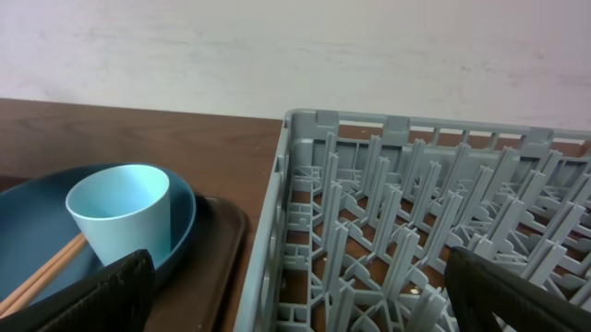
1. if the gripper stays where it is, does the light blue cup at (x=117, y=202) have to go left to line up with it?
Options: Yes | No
No
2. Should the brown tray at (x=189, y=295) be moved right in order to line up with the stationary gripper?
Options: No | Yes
Yes
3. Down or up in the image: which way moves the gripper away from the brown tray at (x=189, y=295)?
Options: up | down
up
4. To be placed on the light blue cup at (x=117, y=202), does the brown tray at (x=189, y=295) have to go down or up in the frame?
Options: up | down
up
